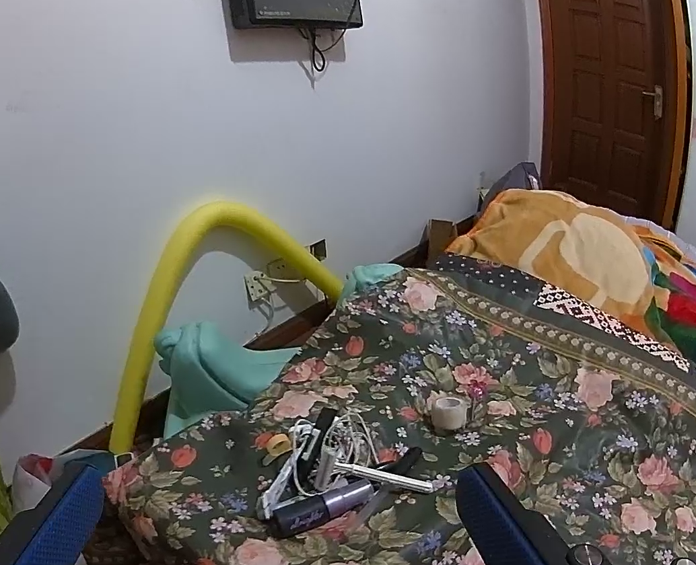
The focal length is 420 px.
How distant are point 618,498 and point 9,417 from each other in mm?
1127

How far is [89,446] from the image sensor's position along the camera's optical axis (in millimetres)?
851

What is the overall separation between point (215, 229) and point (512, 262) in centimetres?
70.5

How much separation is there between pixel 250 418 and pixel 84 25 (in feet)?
2.750

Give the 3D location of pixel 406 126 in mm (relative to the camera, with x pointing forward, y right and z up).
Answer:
(1503, 236, 598)

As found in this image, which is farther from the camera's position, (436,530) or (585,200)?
(585,200)

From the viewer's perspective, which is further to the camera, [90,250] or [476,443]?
[90,250]

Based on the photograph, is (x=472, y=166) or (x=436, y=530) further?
(x=472, y=166)

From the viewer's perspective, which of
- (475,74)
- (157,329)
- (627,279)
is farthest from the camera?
(475,74)

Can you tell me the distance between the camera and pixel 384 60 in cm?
130.7

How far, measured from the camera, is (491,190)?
6.731ft

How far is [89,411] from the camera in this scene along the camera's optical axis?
0.855 m

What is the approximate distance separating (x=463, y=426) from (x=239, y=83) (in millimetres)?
925

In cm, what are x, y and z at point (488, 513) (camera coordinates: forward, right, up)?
(9.4, 4.0, -5.8)

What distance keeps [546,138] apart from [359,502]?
2810 millimetres

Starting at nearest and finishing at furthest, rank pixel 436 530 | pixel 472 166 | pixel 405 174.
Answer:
pixel 436 530 → pixel 405 174 → pixel 472 166

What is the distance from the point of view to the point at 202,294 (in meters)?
1.031

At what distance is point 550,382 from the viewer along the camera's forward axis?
468 mm

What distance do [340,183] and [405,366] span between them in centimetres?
94.5

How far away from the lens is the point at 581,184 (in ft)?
8.001

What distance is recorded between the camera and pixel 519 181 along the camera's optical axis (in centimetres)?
191.6

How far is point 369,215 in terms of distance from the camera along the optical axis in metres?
1.489

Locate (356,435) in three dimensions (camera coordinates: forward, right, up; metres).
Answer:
(0.388, 0.011, -0.148)
